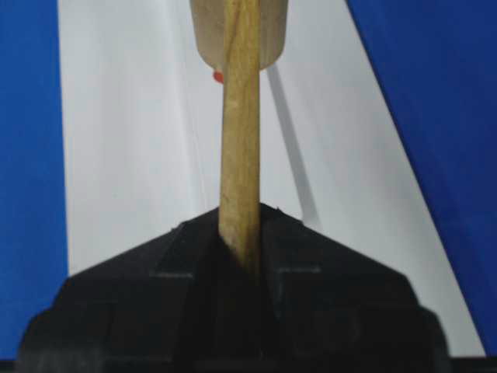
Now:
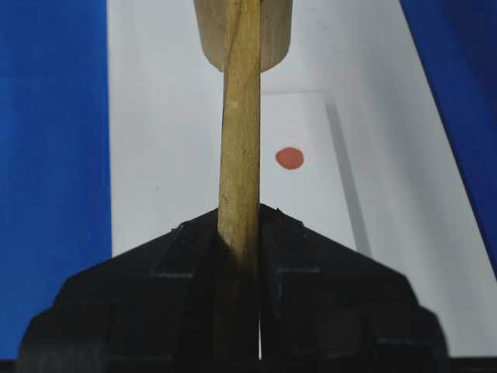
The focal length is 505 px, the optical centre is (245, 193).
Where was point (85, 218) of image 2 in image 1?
[38, 65]
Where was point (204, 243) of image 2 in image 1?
on the gripper
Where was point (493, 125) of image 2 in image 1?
out of view
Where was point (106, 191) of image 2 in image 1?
[56, 46]
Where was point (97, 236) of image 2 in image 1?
[49, 78]
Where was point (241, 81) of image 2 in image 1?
moved
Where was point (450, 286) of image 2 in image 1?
[347, 103]
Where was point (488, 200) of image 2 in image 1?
[378, 45]
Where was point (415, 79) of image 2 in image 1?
out of view
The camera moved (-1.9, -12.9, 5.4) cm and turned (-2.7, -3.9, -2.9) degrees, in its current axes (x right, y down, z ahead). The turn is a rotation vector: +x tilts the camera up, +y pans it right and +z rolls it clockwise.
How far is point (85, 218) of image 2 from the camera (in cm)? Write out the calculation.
Same point in image 1: (38, 65)
Lens distortion: small
With the camera's turn undone = (38, 65) rotated by (2.7, 3.9, 2.9) degrees = (82, 33)
Disparity in y = 33 - 218 = -185 px
Pixels from centre = 33 - 193 = -160 px
Depth = (focal length · move down - pixels from centre · move ahead) / disparity = (505 · (-12.9) - (-160) · 5.4) / (-185) = (-6514.5 - (-864)) / (-185) = -5650.5 / (-185) = 30.5 cm
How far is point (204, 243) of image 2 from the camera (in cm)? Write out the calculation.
Same point in image 1: it moves with the camera, so can't triangulate
Depth ≈ 10.5 cm
